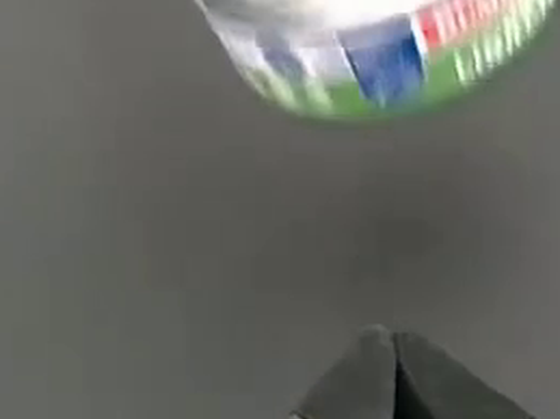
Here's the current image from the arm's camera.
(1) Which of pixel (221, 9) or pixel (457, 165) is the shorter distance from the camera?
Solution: Measured from the camera, the closer of pixel (221, 9) and pixel (457, 165) is pixel (221, 9).
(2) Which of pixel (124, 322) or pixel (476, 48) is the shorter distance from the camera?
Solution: Measured from the camera, the closer of pixel (124, 322) and pixel (476, 48) is pixel (476, 48).
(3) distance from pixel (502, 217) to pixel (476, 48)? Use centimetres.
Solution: A straight line from pixel (502, 217) to pixel (476, 48) would be 9.1 centimetres long.
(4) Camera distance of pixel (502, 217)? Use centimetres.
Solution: The camera sees pixel (502, 217) at a depth of 22.7 centimetres.
